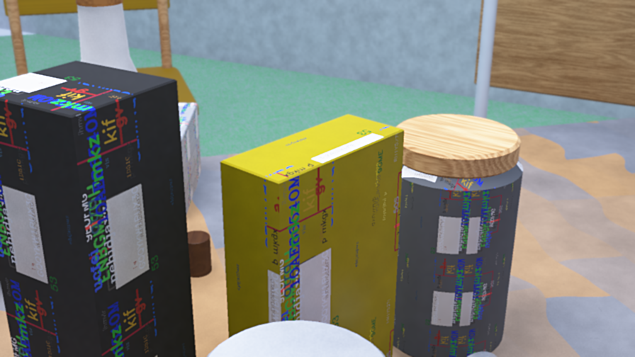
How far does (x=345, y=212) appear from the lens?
387 mm

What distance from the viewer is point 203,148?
2832 mm

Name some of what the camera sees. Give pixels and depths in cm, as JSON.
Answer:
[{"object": "jar", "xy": [455, 234], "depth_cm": 45.0}, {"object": "cylinder", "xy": [199, 253], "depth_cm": 58.5}]

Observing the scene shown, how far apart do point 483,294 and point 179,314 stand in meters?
0.186

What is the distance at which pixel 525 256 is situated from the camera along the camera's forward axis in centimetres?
62.8

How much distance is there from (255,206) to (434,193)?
130 mm

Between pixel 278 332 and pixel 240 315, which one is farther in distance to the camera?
pixel 240 315

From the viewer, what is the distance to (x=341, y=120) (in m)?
0.421

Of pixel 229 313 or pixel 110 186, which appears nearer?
pixel 110 186

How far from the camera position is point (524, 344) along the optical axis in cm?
51.5

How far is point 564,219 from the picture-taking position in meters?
0.692

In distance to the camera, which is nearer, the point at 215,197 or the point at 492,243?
the point at 492,243

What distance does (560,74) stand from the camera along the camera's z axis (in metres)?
1.543

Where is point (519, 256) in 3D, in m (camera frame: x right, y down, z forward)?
(0.167, 0.064, 0.628)

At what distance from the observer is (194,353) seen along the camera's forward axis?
0.440 m

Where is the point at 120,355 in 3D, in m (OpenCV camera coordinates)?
(-0.099, 0.089, 0.384)

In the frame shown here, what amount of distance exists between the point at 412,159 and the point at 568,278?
0.222 m

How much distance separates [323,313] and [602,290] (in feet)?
0.922
